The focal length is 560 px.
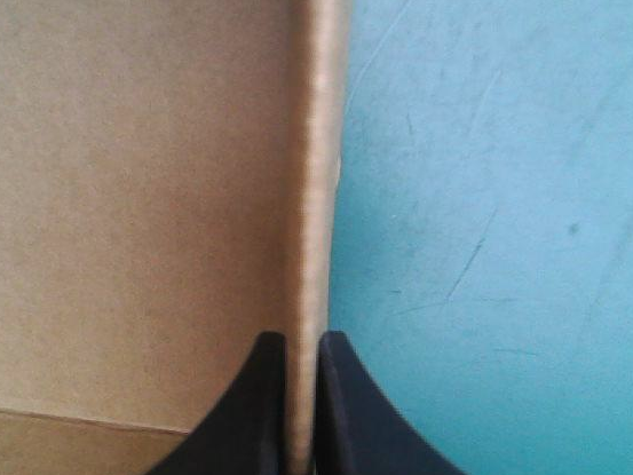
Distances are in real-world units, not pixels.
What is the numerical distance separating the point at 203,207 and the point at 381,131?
0.078 m

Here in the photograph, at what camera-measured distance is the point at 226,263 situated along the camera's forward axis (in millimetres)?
185

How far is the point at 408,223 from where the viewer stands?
22.5 centimetres

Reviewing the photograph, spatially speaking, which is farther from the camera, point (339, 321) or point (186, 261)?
point (339, 321)

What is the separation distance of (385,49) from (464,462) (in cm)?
17.5

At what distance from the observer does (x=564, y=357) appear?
0.239 m

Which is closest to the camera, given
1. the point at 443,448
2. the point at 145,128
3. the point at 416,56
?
the point at 145,128

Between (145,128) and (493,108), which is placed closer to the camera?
(145,128)

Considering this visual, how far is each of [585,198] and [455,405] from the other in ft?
0.326

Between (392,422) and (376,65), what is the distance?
155mm

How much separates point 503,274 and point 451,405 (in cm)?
6.0

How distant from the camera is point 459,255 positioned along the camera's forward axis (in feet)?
0.751

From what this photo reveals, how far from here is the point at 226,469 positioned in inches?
2.80

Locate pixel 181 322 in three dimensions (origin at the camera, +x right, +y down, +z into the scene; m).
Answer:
(-0.046, 0.029, 0.192)

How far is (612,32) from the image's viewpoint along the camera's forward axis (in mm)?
209

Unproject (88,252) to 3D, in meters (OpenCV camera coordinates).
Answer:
(-0.076, 0.005, 0.186)

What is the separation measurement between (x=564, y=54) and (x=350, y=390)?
0.171 m

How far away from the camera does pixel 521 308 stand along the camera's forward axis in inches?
9.22

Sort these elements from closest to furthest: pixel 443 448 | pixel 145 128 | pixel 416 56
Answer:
pixel 145 128
pixel 416 56
pixel 443 448

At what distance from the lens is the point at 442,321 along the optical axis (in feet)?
0.771

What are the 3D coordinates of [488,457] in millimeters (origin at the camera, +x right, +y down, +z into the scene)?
(73, 94, 248)

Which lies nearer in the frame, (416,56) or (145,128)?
(145,128)

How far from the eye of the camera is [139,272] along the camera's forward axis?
18.7 cm
